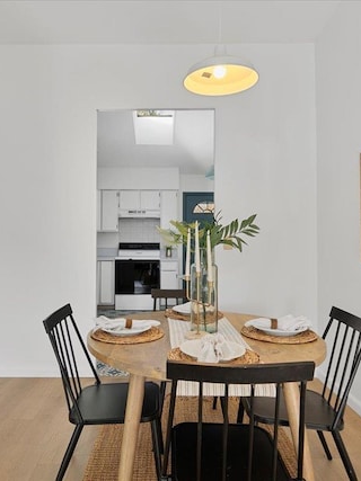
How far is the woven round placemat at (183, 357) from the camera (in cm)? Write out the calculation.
Edge pixels: (168, 355), (259, 357)
Actual span ≈ 35.3 cm
Span in the image = √((259 − 168)² + (357 − 355)²) = 91 px
Focal length ≈ 370 px
Distance = focal length × actual span ÷ span in the image = 370 × 35.3 ÷ 91 = 143.5 cm
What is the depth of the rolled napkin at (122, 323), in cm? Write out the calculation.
Edge pixels: (95, 320), (157, 325)
Actual span ≈ 31.7 cm
Span in the image = √((157 − 95)² + (325 − 320)²) = 62 px
Distance = focal length × actual span ÷ span in the image = 370 × 31.7 ÷ 62 = 189.2 cm
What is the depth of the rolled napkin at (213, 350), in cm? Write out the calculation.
Edge pixels: (211, 334), (211, 362)
Actual span ≈ 10.9 cm
Span in the image = 362 − 334 = 28 px
Distance = focal length × actual span ÷ span in the image = 370 × 10.9 ÷ 28 = 144.0 cm
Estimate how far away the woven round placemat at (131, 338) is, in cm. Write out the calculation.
Edge pixels: (91, 338), (163, 334)
Actual span ≈ 34.1 cm
Span in the image = √((163 − 91)² + (338 − 334)²) = 72 px
Distance = focal length × actual span ÷ span in the image = 370 × 34.1 ÷ 72 = 175.2 cm
